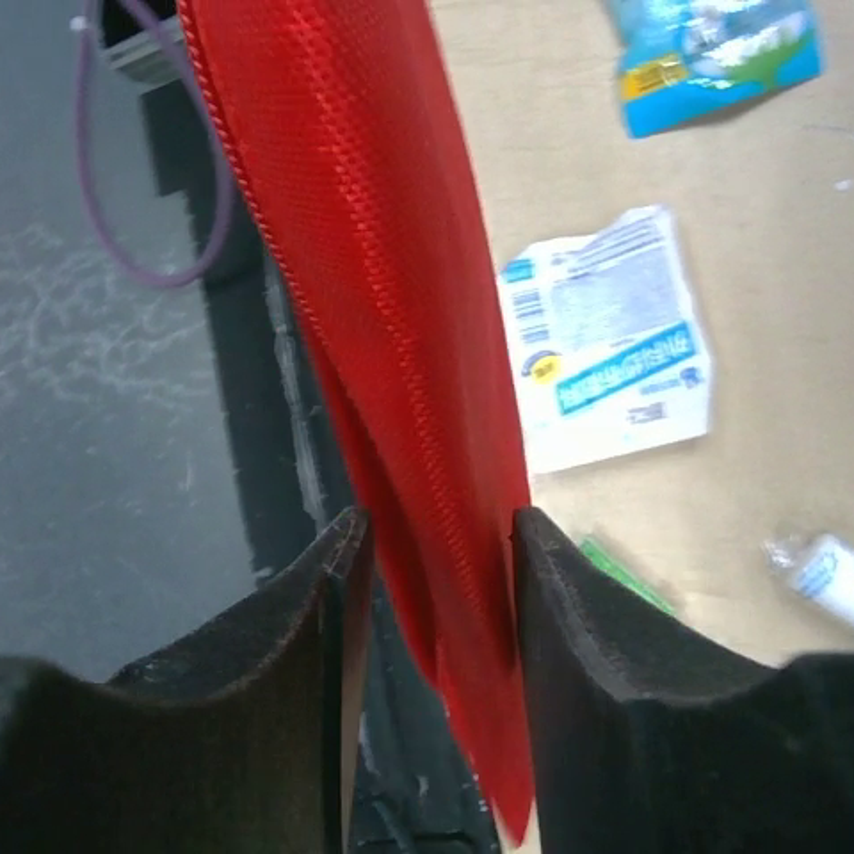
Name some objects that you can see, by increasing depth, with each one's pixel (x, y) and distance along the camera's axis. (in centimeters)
- blue snack bag: [682, 61]; 36.2 cm
- white plastic packet: [611, 356]; 37.2 cm

